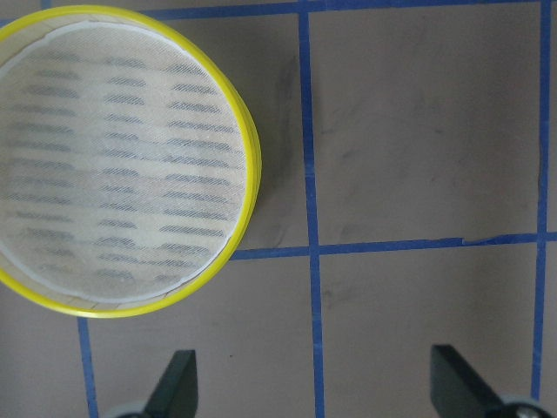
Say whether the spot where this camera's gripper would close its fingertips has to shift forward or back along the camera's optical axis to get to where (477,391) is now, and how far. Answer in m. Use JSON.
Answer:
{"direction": "back", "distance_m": 0.047}

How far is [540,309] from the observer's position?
42.5cm

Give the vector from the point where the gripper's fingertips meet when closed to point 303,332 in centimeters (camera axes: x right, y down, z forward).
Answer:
(1.0, 7.2, 26.2)

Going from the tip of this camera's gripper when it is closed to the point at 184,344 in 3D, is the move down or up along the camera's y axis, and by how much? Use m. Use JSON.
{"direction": "down", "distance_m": 0.085}

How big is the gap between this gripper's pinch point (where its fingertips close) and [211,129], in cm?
20.5

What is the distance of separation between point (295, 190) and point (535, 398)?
351 millimetres

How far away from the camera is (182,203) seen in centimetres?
32.4

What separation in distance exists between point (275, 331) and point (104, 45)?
305 millimetres

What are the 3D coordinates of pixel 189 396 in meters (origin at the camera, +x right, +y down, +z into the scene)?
(-0.031, 0.063, 0.133)

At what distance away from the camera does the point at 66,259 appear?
31.6 cm

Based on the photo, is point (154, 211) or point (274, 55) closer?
point (154, 211)

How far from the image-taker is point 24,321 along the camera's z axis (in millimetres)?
414

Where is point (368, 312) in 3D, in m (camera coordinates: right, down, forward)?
(0.089, 0.111, 0.421)

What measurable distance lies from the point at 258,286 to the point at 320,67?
0.226 meters

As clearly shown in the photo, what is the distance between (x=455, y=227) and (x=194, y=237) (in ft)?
0.860

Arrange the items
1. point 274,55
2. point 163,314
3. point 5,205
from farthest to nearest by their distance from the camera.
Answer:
point 163,314, point 274,55, point 5,205

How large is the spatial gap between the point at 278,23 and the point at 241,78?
6.2cm

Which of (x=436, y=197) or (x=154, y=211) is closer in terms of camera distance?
(x=154, y=211)

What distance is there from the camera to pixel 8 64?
288mm

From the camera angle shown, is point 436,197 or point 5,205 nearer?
point 5,205

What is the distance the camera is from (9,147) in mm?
306

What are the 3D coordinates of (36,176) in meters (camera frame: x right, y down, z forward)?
(-0.194, -0.023, 0.314)

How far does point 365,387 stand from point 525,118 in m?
0.323

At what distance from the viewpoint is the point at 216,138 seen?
313 mm

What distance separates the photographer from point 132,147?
0.319 metres

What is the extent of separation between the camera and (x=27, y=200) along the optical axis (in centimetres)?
31.3

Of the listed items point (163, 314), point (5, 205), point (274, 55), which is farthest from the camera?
point (163, 314)
